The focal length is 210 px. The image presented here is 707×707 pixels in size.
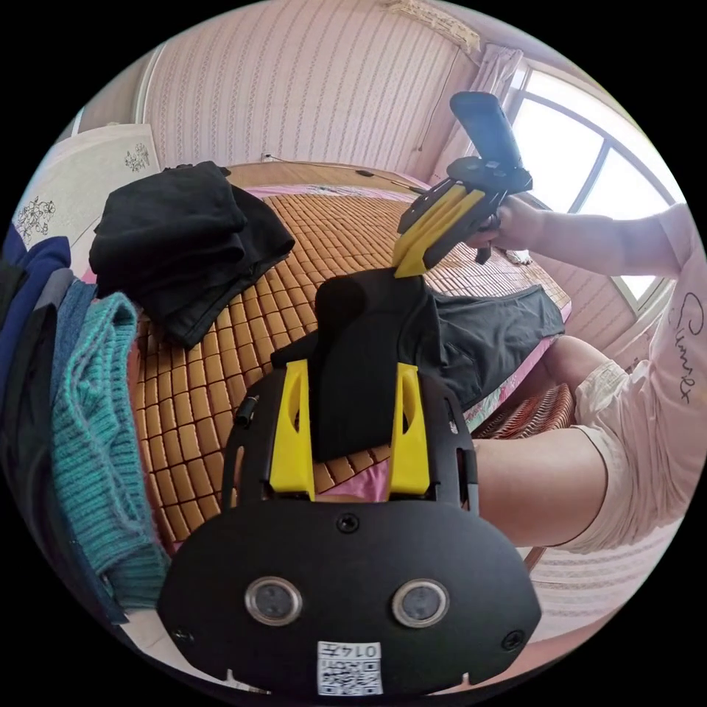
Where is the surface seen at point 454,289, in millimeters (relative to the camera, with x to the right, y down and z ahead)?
(242, -175, 462)

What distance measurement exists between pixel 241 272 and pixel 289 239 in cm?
9.2

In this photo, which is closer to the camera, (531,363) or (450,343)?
(450,343)

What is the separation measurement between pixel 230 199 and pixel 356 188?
3.123ft

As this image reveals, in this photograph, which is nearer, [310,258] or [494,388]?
[494,388]

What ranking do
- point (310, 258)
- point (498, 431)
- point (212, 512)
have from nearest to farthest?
point (212, 512)
point (310, 258)
point (498, 431)

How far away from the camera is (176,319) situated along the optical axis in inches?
7.78

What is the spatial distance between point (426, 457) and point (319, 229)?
1.893ft

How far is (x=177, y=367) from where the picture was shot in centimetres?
21.8

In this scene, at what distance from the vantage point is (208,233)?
6.46 inches

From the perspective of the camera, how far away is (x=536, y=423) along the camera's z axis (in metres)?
0.382

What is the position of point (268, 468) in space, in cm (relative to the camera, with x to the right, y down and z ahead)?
(-3.1, 3.8, 6.4)

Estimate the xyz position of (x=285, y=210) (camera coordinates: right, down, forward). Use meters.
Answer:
(-0.220, -0.463, 0.522)

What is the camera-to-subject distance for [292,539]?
1.59 inches

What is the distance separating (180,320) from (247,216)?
19.2cm

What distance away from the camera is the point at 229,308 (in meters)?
0.288

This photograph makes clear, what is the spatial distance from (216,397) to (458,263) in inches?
28.22

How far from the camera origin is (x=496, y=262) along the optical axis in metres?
0.711

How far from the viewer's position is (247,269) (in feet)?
0.831

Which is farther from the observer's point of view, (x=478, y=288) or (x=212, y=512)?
(x=478, y=288)

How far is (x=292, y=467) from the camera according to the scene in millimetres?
65

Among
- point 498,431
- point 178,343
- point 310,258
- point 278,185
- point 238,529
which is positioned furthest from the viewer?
point 278,185

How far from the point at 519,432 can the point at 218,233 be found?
2.232 feet
